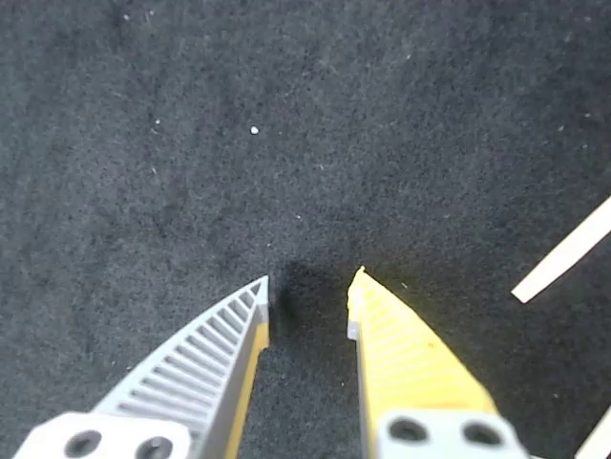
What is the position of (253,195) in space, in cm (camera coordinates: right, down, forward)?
(-1.2, -0.9, 12.7)

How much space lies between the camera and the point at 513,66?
11.4 cm

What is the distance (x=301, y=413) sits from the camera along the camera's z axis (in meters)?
0.132

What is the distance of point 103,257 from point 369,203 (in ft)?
0.274

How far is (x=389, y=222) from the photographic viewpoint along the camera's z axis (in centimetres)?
12.3

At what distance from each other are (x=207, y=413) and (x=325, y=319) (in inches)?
2.16

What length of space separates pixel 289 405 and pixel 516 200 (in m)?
0.089

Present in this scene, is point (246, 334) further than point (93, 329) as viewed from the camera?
No

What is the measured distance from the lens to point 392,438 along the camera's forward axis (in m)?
0.072

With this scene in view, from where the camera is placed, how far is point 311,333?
12.9 centimetres

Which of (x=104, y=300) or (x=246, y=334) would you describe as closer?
(x=246, y=334)

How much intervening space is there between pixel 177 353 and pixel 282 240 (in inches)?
1.81

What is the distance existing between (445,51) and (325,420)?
11.1 centimetres

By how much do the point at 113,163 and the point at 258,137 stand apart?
0.149 feet

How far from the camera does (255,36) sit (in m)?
0.122

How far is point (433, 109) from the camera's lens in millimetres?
118

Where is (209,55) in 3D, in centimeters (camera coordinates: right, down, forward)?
(-2.4, -4.8, 12.4)

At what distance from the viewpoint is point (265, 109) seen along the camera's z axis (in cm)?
12.4

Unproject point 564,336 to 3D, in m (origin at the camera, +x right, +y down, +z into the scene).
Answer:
(0.075, 0.031, 0.120)

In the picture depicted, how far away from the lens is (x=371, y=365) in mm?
92
